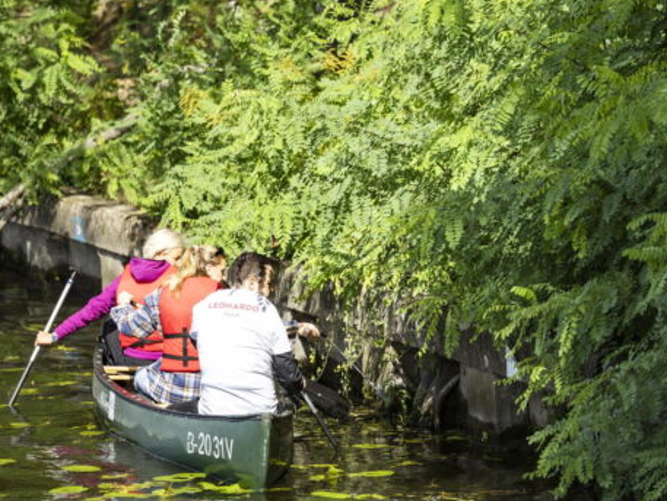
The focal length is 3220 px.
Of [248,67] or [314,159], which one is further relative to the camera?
[248,67]

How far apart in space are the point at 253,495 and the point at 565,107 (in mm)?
3916

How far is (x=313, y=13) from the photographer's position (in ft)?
99.0

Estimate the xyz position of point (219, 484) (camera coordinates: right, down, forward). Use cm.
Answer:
(-70, 143, 1968)

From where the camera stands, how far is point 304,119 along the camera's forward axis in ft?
82.5

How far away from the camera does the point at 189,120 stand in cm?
2992

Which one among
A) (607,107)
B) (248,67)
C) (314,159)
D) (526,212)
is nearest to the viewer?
(607,107)

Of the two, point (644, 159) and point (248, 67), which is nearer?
point (644, 159)

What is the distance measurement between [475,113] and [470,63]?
39.4 inches

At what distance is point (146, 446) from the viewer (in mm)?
21430

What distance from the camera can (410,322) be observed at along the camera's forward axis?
22.2m

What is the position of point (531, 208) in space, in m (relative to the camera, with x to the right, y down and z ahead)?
(1.05, -0.22, 17.08)

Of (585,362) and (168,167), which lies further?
(168,167)

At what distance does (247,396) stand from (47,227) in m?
17.3

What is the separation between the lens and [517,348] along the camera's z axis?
59.7 ft

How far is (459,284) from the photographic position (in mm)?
19597

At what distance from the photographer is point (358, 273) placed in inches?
899

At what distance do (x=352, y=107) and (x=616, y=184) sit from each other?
23.9 feet

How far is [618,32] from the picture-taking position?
1678cm

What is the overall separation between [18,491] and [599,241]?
15.0 ft

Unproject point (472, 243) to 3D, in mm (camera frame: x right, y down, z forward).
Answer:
(791, -42, 18363)

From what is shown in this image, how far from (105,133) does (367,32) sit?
382 inches

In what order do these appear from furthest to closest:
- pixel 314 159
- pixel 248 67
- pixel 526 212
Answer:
1. pixel 248 67
2. pixel 314 159
3. pixel 526 212
